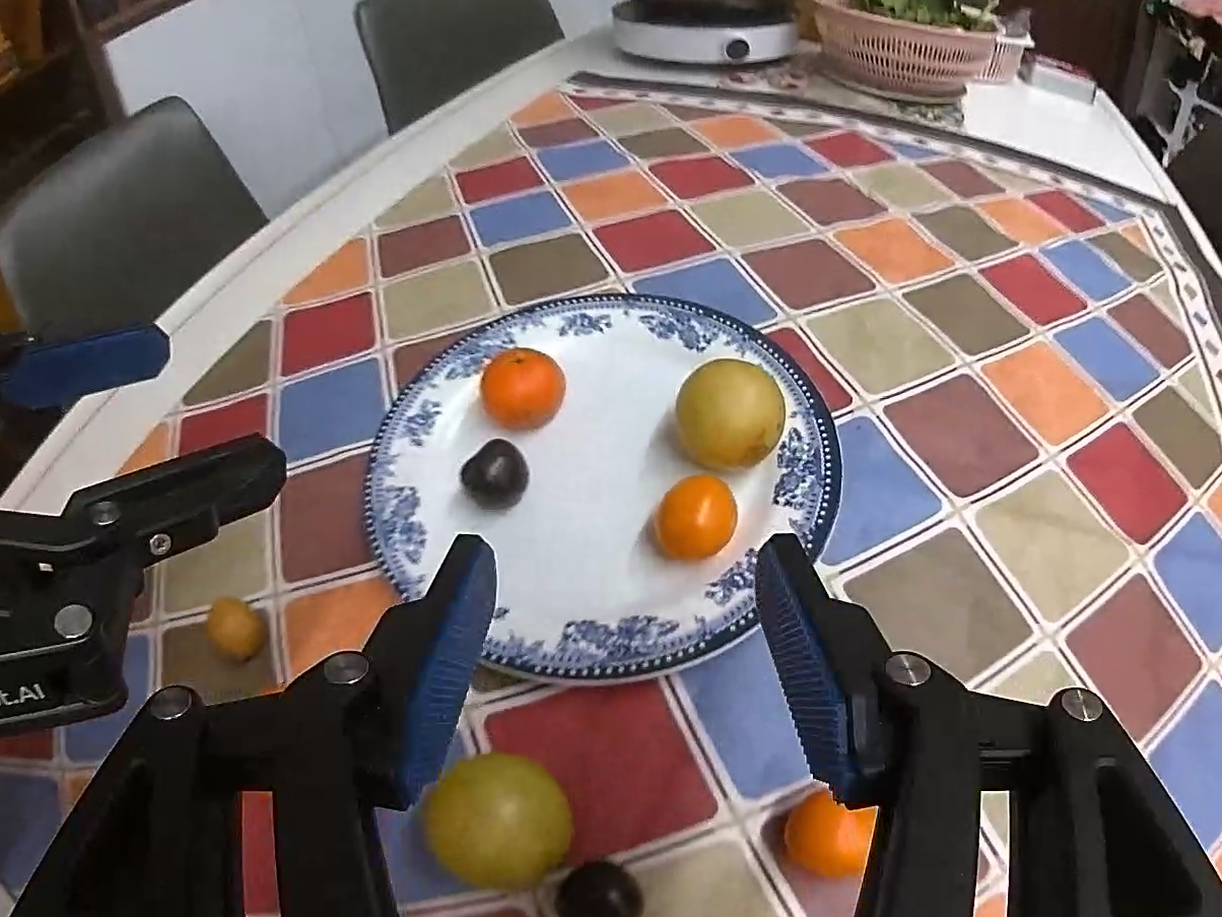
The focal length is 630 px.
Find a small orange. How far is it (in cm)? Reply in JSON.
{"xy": [695, 517], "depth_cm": 23.5}
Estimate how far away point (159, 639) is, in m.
0.221
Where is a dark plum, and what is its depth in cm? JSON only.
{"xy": [495, 471], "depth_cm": 25.9}
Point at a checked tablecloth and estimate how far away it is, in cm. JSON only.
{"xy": [972, 413], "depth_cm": 29.6}
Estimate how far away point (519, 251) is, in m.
0.422
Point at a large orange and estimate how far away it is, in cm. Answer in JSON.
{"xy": [523, 388], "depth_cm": 28.8}
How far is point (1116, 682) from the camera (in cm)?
18.3
